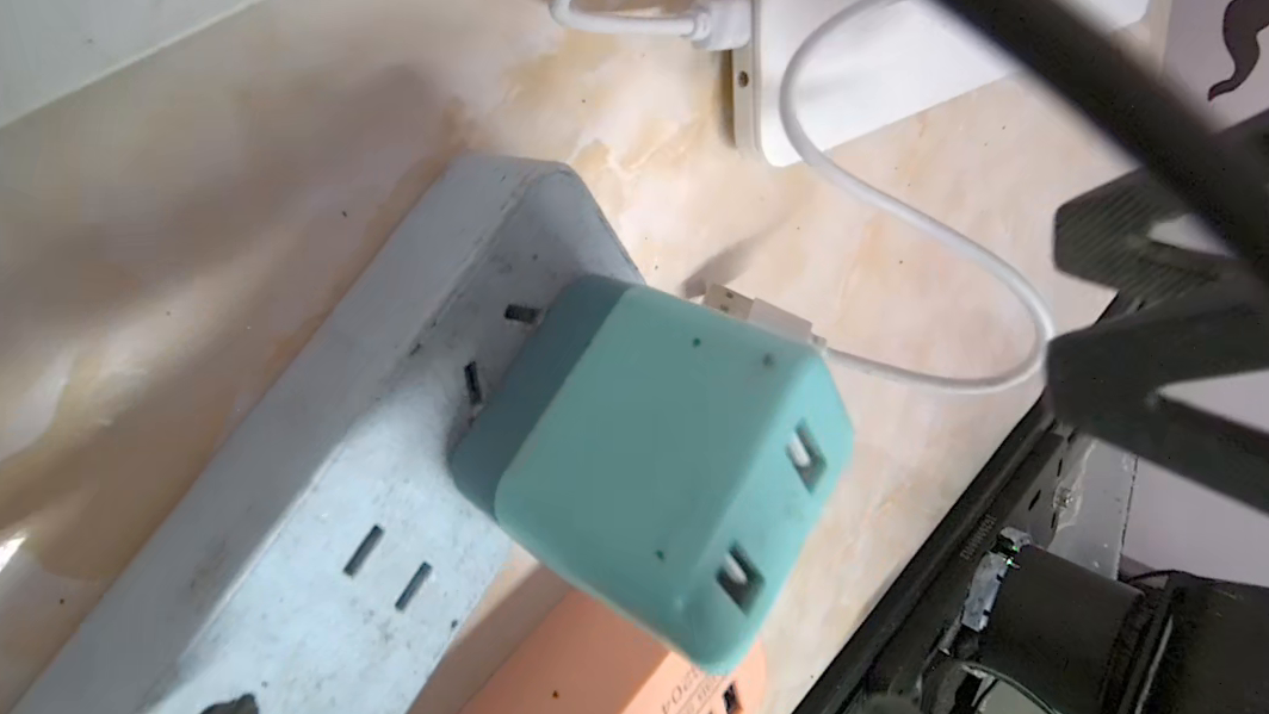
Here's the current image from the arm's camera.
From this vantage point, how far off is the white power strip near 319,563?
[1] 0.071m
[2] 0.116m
[2]
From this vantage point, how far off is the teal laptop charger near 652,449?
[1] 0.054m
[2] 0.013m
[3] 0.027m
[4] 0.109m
[4]
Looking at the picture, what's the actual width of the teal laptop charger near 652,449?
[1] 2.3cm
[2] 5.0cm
[2]
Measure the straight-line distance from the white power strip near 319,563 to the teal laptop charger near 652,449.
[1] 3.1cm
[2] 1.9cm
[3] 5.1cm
[3]
